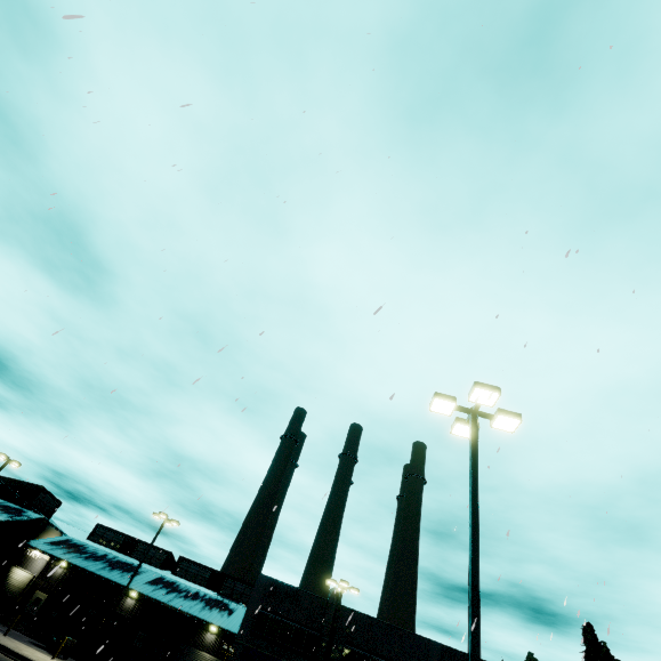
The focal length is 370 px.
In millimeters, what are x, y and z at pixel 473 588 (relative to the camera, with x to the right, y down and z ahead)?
(2938, 5315, 7790)

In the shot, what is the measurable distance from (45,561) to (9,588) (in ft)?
11.9

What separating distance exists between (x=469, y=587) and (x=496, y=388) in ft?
15.3

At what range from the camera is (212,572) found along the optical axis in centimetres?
4392

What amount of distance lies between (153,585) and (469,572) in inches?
1635

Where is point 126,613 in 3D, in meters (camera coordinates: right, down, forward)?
(-21.31, 29.48, 38.35)

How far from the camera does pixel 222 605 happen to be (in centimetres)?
3805

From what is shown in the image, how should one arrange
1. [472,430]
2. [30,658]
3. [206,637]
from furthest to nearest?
[206,637] → [30,658] → [472,430]

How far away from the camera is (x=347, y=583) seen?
27.6m

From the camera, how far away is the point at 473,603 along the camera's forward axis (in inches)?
300

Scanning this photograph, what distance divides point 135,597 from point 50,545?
1054cm

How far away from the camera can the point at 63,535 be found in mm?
42295

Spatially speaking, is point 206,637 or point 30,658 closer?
point 30,658

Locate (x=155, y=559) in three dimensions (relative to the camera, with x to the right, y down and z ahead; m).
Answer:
(-21.20, 27.81, 44.55)

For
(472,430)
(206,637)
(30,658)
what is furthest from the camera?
(206,637)

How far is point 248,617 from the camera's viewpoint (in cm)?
3289

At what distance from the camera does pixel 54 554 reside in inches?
1441

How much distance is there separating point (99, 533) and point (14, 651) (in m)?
28.0

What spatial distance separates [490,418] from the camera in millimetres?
10842

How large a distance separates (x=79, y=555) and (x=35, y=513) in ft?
21.7

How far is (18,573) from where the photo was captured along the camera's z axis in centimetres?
3776
